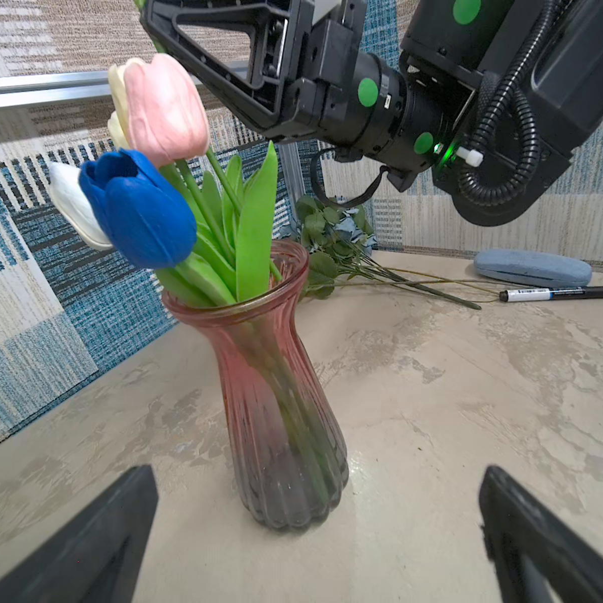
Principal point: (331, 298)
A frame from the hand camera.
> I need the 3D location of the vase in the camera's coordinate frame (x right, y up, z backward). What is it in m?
-0.020, -0.109, -0.255
